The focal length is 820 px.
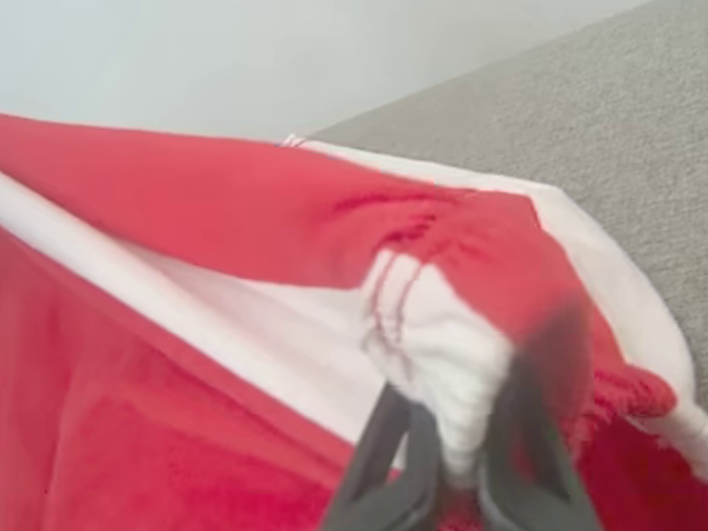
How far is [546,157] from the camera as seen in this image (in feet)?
0.909

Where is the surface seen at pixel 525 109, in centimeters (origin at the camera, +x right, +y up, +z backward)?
(6.8, 6.1, -32.3)

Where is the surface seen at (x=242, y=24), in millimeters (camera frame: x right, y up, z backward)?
(-76, 171, -625)

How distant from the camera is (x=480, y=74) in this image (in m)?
0.386

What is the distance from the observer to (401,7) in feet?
1.877

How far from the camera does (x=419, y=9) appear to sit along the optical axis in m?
0.567

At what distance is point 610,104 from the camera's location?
0.283m

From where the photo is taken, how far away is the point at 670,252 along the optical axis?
203mm

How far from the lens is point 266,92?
655 mm

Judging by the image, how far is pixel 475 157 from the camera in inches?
12.17

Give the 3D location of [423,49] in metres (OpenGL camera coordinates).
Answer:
(0.050, 0.149, -0.585)

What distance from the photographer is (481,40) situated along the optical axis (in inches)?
22.18
